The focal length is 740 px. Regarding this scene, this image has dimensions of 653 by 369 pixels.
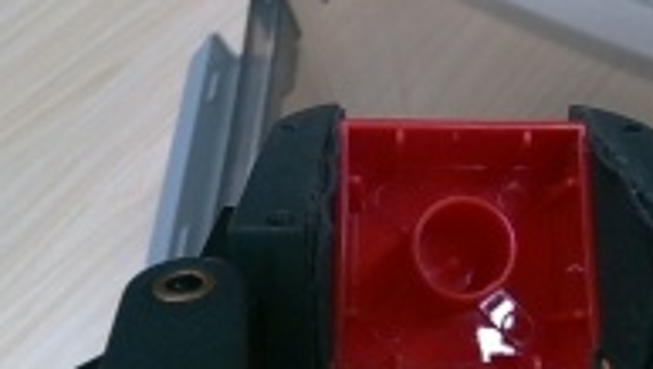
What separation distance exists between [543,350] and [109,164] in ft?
0.980

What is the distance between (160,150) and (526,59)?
0.599 ft

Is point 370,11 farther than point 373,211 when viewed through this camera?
Yes

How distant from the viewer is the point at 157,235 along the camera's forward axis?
21.2 cm

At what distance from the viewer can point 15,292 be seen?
13.35 inches

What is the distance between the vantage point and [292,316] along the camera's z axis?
0.081 meters

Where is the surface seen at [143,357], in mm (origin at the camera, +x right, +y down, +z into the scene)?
(-15, 15, 65)

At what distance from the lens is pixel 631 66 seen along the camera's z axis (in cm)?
33.8

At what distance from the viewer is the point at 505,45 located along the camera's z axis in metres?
0.355

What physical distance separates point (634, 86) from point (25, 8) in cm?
32.7

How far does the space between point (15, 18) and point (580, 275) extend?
39.4 centimetres

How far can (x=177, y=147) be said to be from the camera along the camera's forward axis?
0.224 meters

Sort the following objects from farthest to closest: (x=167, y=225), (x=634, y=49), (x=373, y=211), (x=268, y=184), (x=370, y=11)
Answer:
(x=634, y=49) > (x=370, y=11) > (x=167, y=225) > (x=373, y=211) > (x=268, y=184)

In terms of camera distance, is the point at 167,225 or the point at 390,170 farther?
the point at 167,225

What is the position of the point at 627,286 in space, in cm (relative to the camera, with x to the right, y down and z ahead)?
(3.5, 1.2, 8.3)

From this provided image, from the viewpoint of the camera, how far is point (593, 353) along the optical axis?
0.091m

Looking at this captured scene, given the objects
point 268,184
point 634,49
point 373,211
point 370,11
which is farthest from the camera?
point 634,49

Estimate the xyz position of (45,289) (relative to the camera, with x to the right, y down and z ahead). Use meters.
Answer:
(-0.122, 0.045, 0.337)

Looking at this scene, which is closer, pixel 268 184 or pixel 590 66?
pixel 268 184

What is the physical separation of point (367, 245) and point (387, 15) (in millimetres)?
178

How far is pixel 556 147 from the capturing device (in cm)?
10.2

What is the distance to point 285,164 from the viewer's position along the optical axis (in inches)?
3.61

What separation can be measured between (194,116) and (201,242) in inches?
1.60
